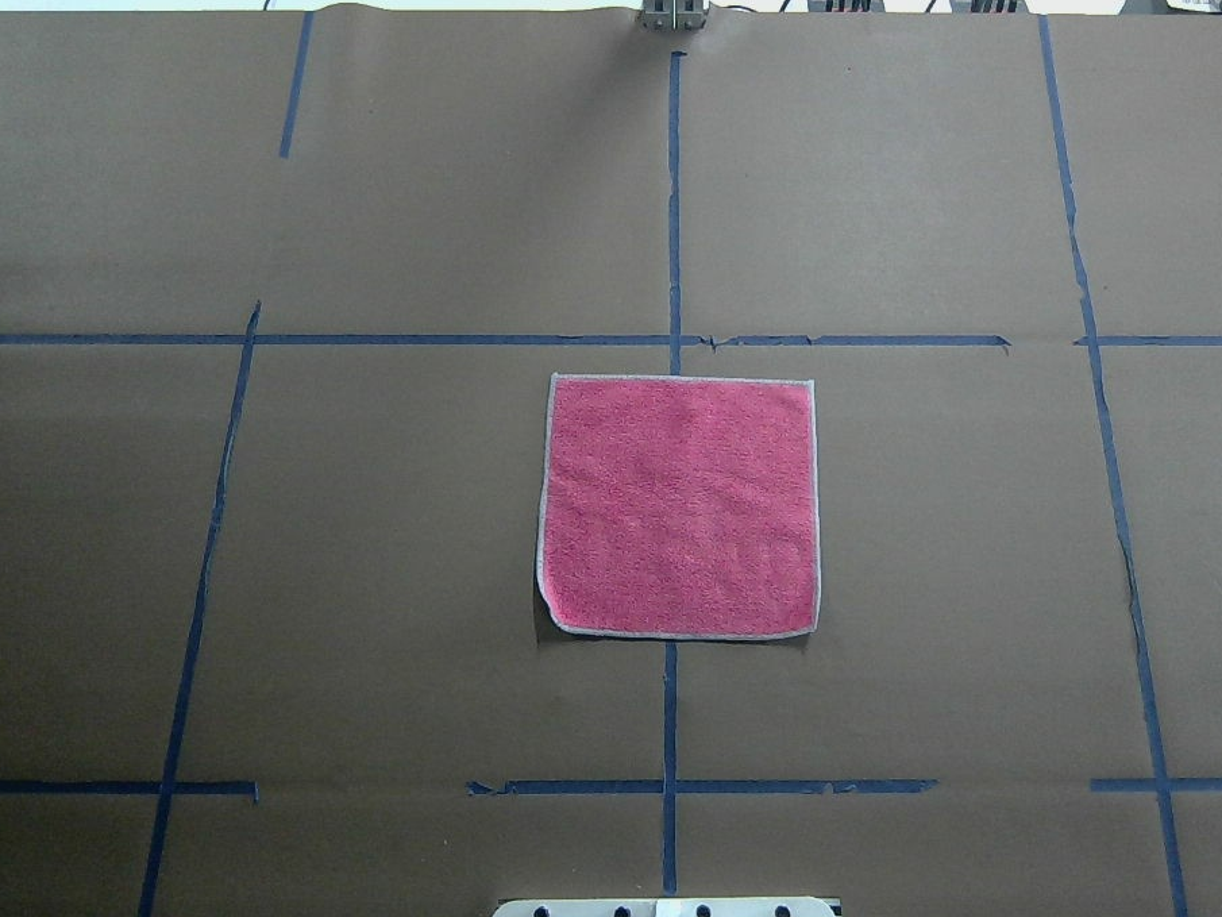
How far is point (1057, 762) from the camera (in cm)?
76.5
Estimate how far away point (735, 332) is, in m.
0.898
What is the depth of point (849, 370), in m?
0.889
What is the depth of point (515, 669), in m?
0.788
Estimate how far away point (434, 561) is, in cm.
82.1
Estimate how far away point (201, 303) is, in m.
0.903
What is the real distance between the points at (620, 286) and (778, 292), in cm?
15.4
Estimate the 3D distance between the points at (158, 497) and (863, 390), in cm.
64.2
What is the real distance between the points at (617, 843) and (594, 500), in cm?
28.2
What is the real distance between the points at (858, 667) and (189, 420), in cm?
63.7
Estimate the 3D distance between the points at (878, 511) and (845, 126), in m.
0.421
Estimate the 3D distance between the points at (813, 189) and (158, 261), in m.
0.655
